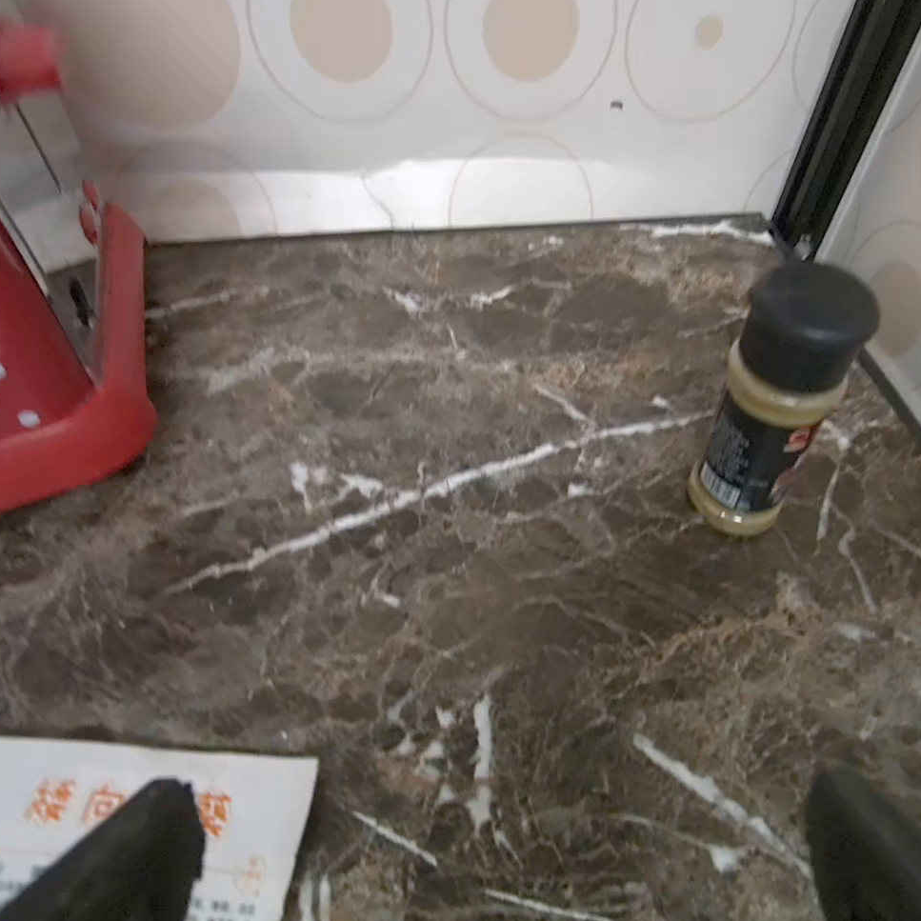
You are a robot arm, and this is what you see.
Operator: how far is the white-backed packet at column 242, row 819 in front of gripper along the direction its pointing
Robot: 2.6 in
Operator: the depth at the small spice bottle at column 775, row 399?
Robot: 8.7 in
Operator: Tool frame: the white-backed packet at column 242, row 819's up/down offset from the tool axis?
Robot: Down by 3.8 in
